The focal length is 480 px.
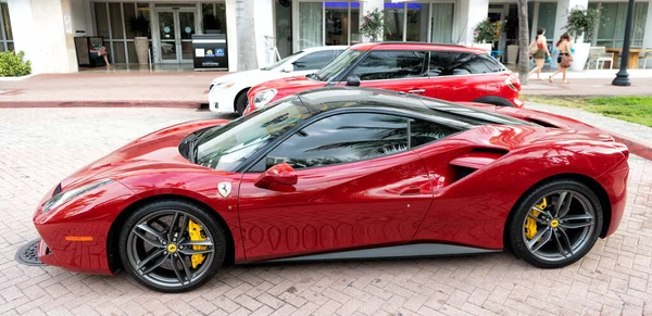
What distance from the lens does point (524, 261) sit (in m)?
3.86

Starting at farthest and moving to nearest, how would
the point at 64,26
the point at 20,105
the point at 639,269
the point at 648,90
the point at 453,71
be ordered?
the point at 64,26 > the point at 648,90 > the point at 20,105 > the point at 453,71 > the point at 639,269

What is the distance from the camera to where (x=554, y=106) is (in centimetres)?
1088

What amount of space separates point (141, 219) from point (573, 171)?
10.1 feet

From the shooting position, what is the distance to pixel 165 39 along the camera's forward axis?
2336 centimetres

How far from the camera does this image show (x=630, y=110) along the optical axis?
34.4ft

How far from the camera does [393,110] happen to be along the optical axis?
11.9 feet

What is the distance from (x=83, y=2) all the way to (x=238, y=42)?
13.5 m

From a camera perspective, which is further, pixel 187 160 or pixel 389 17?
pixel 389 17

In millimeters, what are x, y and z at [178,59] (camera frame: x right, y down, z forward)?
(-7190, -4828, 23531)

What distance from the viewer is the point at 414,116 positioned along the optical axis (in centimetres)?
363

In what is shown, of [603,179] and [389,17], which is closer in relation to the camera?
[603,179]

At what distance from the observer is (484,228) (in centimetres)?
356

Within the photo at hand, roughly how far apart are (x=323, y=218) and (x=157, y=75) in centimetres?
1707

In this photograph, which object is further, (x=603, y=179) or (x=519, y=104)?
(x=519, y=104)

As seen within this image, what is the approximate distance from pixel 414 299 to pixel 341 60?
208 inches

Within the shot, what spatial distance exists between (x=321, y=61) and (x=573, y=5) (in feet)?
48.2

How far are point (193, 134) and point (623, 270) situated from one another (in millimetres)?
3788

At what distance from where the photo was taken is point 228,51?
1978 centimetres

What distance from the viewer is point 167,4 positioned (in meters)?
22.8

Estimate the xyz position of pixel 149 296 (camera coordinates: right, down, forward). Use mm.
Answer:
(-1230, 969, 3357)

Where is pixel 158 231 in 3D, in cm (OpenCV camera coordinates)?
(-115, 51, 330)

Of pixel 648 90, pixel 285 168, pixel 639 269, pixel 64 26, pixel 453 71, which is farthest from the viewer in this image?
pixel 64 26
